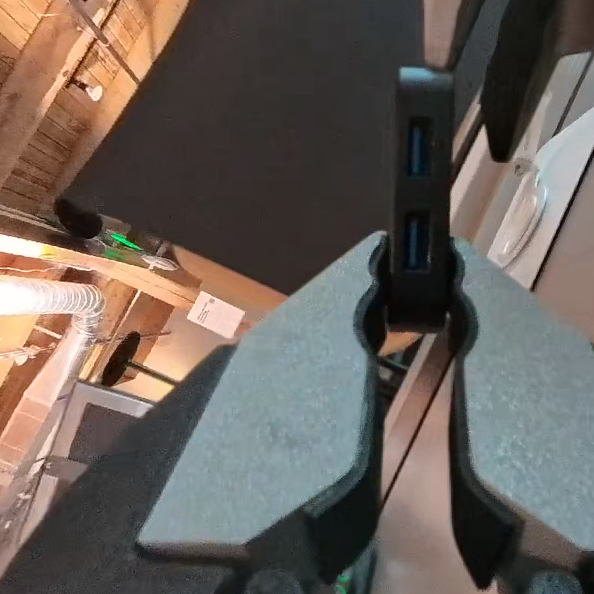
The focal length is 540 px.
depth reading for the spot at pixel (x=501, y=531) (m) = 0.06
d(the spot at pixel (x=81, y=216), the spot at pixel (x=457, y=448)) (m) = 5.26
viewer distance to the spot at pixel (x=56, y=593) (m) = 0.07
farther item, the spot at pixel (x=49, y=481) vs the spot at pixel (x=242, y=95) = spot at pixel (x=49, y=481)
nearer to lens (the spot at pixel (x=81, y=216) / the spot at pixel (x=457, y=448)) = spot at pixel (x=457, y=448)
